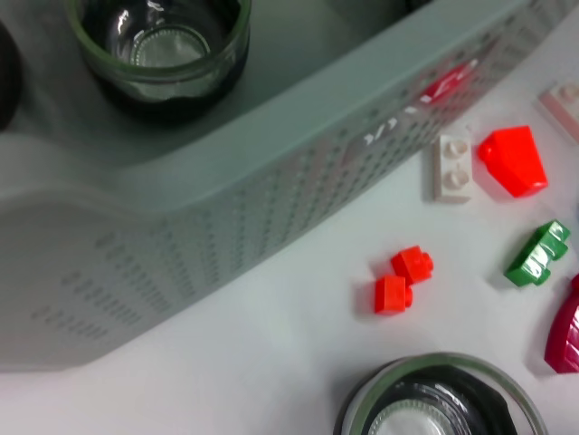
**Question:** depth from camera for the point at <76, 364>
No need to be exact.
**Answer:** roughly 21 centimeters

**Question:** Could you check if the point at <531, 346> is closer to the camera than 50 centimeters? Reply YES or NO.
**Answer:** YES

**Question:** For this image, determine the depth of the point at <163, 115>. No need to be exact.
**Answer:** roughly 25 centimeters

